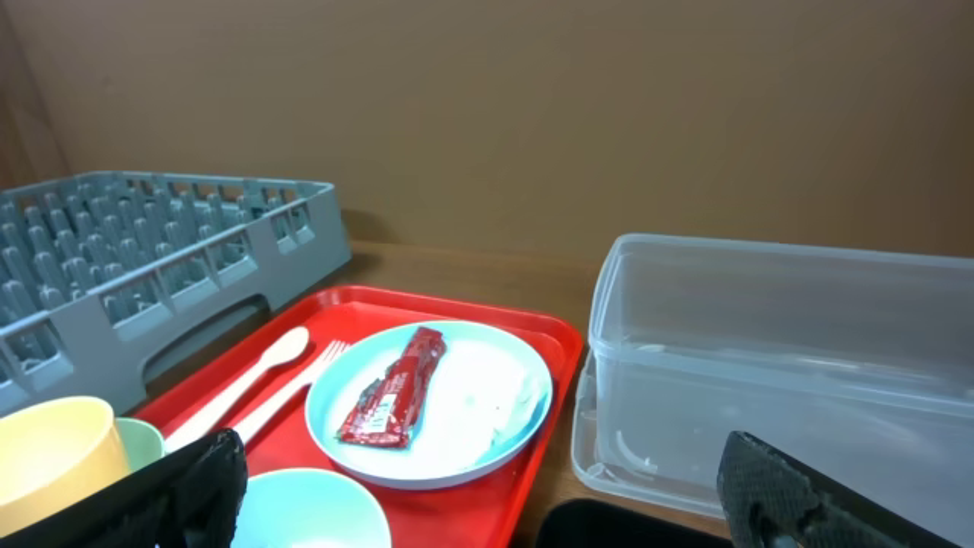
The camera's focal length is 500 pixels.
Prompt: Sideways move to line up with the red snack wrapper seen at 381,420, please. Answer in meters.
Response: Centering the tool tip on the red snack wrapper seen at 381,420 calls for a sideways translation of 0.075 m left.

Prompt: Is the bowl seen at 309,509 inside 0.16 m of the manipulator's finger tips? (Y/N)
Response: N

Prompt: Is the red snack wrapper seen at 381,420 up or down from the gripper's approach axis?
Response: In the gripper frame, the vertical direction toward the red snack wrapper seen at 381,420 is down.

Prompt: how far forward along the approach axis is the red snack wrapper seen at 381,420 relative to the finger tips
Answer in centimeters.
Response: For the fingertips to be even with the red snack wrapper seen at 381,420, the arm must advance 20.7 cm.

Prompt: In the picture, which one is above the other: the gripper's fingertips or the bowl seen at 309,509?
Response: In the picture, the gripper's fingertips are above the bowl seen at 309,509.

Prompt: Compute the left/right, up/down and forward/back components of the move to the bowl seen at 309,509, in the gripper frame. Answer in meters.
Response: Measured from the fingertips in the tool frame, the bowl seen at 309,509 lies 0.096 m left, 0.160 m down and 0.119 m forward.

